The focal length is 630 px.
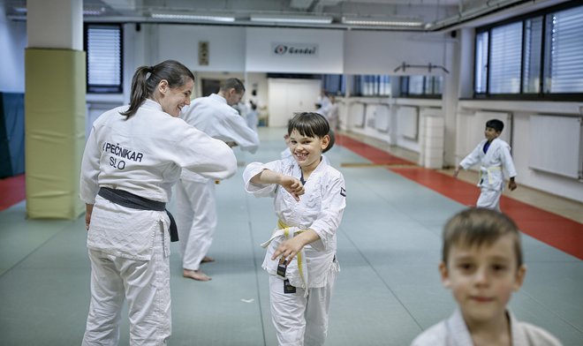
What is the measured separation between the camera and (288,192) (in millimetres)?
3059

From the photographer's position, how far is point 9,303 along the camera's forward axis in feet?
15.9

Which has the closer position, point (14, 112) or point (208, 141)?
point (208, 141)

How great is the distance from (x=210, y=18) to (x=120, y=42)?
312 cm

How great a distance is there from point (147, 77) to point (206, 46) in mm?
11761

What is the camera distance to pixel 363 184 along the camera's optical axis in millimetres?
12000

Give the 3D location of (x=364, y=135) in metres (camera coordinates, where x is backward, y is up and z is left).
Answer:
(-24.77, 1.47, -2.85)

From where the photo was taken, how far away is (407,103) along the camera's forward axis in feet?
63.2

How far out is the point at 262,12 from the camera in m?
14.5

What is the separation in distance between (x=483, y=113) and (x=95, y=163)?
11.6 metres

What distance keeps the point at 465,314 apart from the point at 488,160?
5803 mm

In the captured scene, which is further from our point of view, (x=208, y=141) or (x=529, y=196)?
(x=529, y=196)

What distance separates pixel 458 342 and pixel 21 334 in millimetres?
3495

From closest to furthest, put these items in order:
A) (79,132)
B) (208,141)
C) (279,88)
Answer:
(208,141), (79,132), (279,88)

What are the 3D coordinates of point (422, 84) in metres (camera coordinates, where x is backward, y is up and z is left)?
(-18.61, 2.61, -3.85)

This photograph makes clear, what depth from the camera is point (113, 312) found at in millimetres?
3090

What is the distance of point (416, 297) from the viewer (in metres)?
5.16

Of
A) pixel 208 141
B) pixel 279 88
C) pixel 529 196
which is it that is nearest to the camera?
pixel 208 141

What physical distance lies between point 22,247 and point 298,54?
934 centimetres

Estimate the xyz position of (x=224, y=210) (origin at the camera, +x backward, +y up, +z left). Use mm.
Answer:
(-9148, -542, 963)

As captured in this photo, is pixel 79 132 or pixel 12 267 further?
pixel 79 132

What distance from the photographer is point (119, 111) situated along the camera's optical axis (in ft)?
9.91

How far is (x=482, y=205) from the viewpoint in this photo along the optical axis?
7.06m
